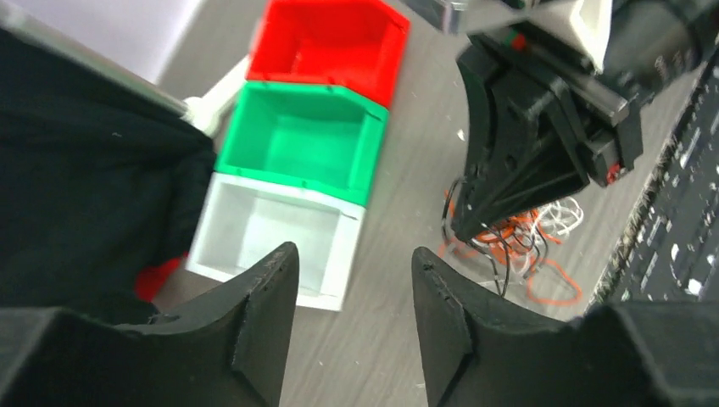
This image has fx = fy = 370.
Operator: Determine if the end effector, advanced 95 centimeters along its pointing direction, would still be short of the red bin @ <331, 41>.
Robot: No.
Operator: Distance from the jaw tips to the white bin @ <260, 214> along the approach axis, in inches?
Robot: About 9.0 inches.
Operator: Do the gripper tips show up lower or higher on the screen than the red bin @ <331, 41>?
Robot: The gripper tips are lower in the shot.
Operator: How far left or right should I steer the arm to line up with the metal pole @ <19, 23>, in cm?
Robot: For the metal pole @ <19, 23>: 29.0 centimeters left.
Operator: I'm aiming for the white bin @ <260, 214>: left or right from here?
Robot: Should be left.
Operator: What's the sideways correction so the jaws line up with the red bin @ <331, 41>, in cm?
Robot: About 3.7 centimeters left.
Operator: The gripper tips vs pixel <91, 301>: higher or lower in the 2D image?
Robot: In the 2D image, the gripper tips appear higher than pixel <91, 301>.
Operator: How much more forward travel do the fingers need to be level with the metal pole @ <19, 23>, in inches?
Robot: Looks like 9.4 inches.
